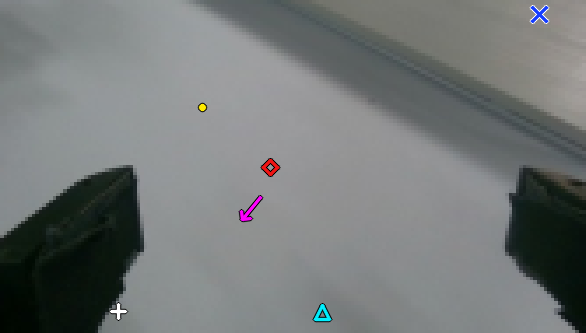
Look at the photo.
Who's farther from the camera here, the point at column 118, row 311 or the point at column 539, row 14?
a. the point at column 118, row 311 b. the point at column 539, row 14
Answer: b
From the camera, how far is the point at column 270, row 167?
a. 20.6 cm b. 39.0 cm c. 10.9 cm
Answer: a
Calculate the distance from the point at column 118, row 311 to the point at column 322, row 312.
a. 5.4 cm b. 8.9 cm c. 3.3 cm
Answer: b
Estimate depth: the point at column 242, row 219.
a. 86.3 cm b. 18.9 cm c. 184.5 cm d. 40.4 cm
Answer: b
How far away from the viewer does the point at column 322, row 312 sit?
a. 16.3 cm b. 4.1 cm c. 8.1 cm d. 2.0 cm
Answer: a
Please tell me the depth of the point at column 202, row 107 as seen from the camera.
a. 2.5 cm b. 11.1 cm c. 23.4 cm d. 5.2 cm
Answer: c
